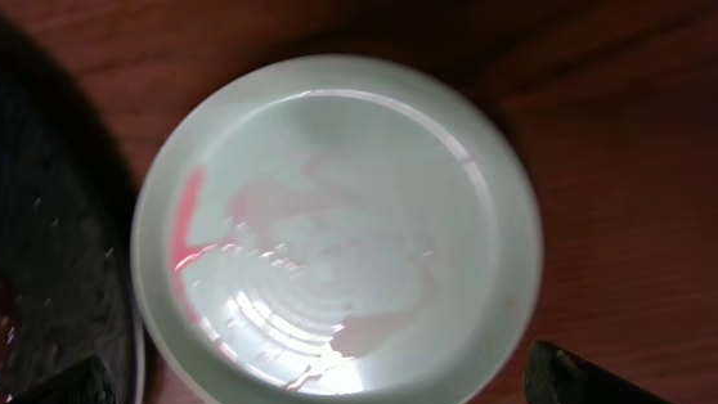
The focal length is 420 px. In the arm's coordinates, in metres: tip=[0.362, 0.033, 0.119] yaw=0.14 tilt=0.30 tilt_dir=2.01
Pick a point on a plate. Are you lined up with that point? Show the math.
Plate: at (337, 239)
Spot straight below the gripper: (328, 262)
Offset right in the image ≈ 0.005 m
Offset up in the image ≈ 0.012 m
Image right, in the arm's axes = (cos(yaw), sin(yaw)) = (cos(0.14), sin(0.14)) = (0.990, 0.140)
Image up, in the arm's axes = (-sin(yaw), cos(yaw)) = (-0.140, 0.990)
Move = offset right × image right + offset up × image up = 0.005 × (0.990, 0.140) + 0.012 × (-0.140, 0.990) = (0.003, 0.013) m
New position = tip + move = (0.362, 0.033) + (0.003, 0.013) = (0.365, 0.046) m
Distance to move = √(0.003² + 0.013²) = 0.013 m
Lined up (within 0.02 m)? 0.013 < 0.02, so yes
